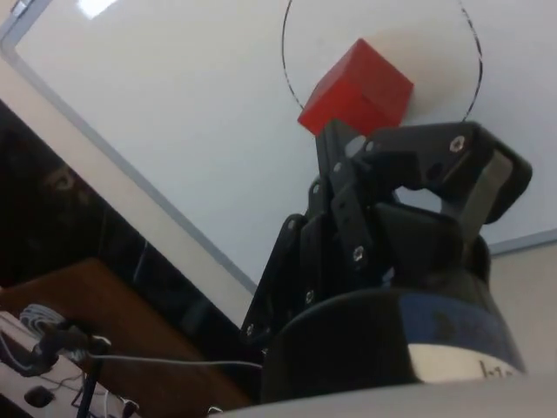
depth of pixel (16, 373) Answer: 54.4 in.
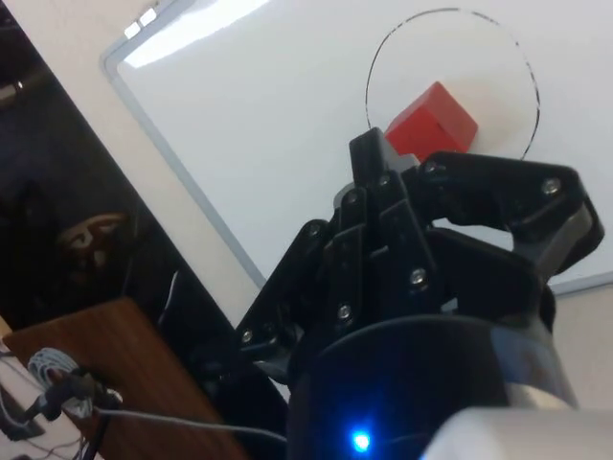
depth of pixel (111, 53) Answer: 22.1 in.
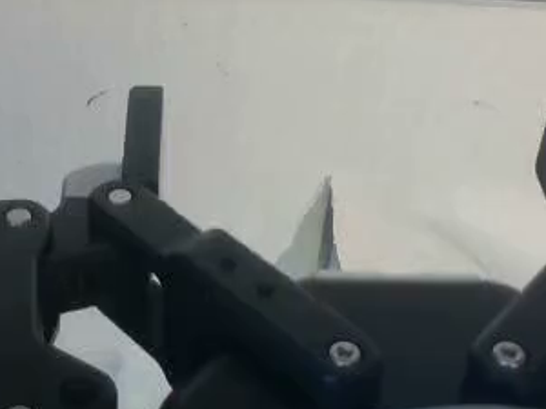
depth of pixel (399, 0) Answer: 23.8 in.
